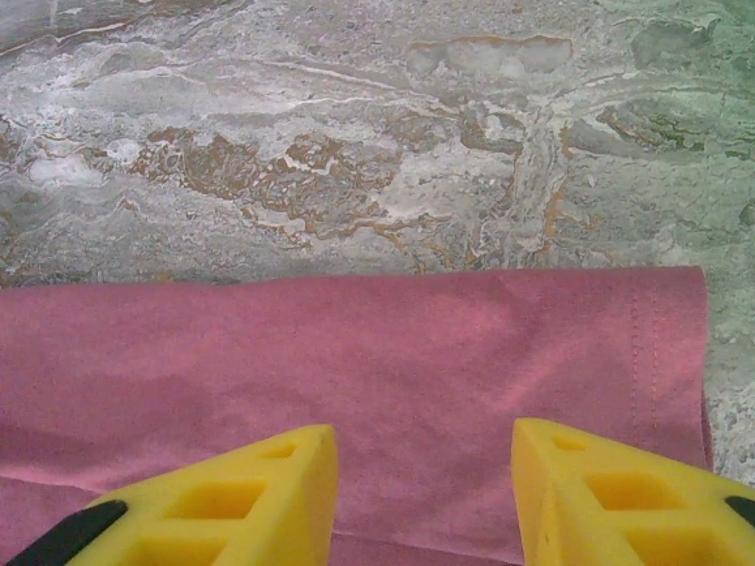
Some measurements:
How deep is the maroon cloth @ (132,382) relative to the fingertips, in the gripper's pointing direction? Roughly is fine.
In the gripper's forward direction, the gap from the tips to the maroon cloth measures 93 millimeters.

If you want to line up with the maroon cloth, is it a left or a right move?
To center on the maroon cloth, the arm must translate left.

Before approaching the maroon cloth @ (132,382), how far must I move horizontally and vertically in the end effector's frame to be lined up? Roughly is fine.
To line the gripper up with the maroon cloth @ (132,382) in its own frame, it should move 117 millimeters left and 62 millimeters down.

